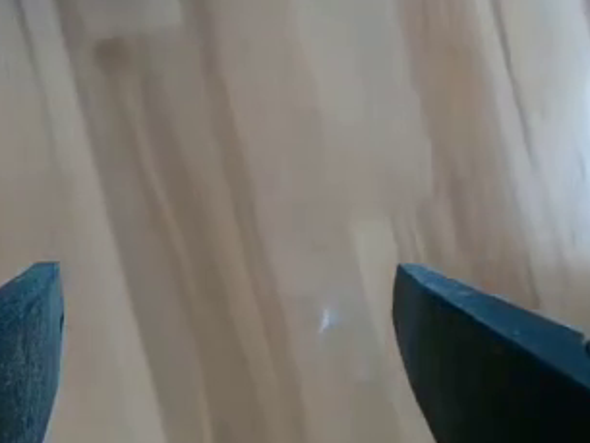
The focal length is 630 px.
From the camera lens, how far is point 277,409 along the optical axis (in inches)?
9.35

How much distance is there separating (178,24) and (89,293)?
0.101 metres

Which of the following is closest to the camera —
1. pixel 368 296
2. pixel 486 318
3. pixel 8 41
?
pixel 486 318

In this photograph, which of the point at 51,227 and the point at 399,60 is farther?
the point at 399,60

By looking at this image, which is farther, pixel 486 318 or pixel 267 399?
pixel 267 399

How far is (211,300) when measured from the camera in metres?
0.226

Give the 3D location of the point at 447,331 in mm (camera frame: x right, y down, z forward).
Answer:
(21, 15, 95)

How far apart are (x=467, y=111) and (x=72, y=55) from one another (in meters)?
0.160

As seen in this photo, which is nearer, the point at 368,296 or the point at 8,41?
the point at 8,41

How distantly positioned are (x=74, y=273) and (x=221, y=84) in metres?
0.086

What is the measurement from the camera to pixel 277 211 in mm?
237

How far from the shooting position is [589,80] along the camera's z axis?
298mm

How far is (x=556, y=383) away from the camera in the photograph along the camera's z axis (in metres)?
0.075

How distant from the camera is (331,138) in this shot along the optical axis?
0.807 ft

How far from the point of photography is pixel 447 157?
0.878 feet

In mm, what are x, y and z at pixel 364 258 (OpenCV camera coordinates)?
(25, 14, 252)

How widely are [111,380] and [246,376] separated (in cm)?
4.9

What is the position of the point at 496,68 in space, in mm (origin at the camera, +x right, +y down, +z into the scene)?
(82, -64, 278)

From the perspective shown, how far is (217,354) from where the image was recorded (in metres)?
0.228

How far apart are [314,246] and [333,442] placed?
74 millimetres

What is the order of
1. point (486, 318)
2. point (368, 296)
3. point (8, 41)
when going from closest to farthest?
point (486, 318)
point (8, 41)
point (368, 296)

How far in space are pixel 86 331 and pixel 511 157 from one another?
18.7cm

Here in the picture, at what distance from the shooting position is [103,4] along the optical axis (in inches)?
8.23
